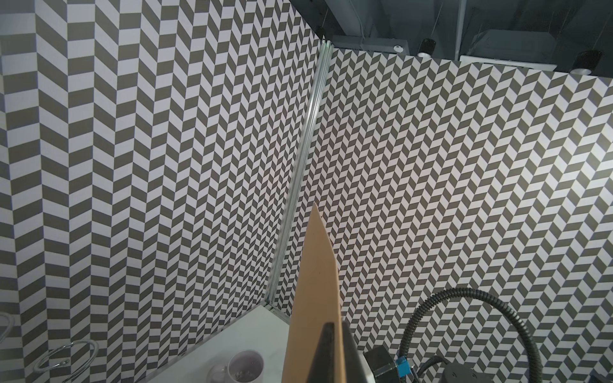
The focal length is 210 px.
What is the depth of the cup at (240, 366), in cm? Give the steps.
Actual size ≈ 13.1 cm
Edges: (213, 366), (263, 366)
Apparent size = 263 - 213 = 50 px
Depth = focal length × actual size / apparent size = 210 × 13.1 / 50 = 55.0 cm
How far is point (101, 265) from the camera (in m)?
0.396
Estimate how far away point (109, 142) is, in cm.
35.2
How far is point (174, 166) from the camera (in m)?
0.447
